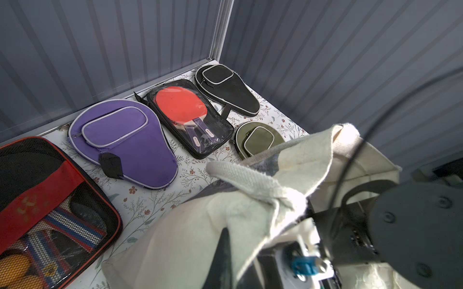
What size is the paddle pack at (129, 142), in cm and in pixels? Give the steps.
Actual span: about 27.9 cm
Endpoints: (86, 109), (174, 177)
Span in pixels = sqrt((174 - 86)^2 + (177 - 109)^2) = 111 px
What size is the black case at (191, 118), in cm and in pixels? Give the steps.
Actual span: about 27.5 cm
Endpoints: (159, 85), (219, 147)
Span in pixels = sqrt((219 - 159)^2 + (147 - 85)^2) = 86 px
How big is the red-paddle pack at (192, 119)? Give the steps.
Actual span: about 27.4 cm
Endpoints: (159, 86), (219, 146)
Span in pixels = sqrt((219 - 159)^2 + (146 - 86)^2) = 85 px
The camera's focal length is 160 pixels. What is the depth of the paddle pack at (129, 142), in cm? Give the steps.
Depth = focal length * actual span / span in pixels = 160 * 27.9 / 111 = 40.2 cm
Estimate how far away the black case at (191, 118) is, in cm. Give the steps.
Depth = focal length * actual span / span in pixels = 160 * 27.5 / 86 = 51.2 cm
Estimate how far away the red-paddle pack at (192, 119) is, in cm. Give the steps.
Depth = focal length * actual span / span in pixels = 160 * 27.4 / 85 = 51.6 cm
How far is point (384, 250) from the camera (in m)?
0.107
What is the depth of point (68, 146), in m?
0.384
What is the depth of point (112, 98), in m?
0.494
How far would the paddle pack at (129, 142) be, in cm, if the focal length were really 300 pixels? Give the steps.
Depth = focal length * actual span / span in pixels = 300 * 27.9 / 111 = 75.4 cm
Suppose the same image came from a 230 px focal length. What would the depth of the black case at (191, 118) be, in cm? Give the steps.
Depth = focal length * actual span / span in pixels = 230 * 27.5 / 86 = 73.5 cm
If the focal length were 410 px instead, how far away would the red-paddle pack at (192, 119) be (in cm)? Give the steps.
Depth = focal length * actual span / span in pixels = 410 * 27.4 / 85 = 132.2 cm
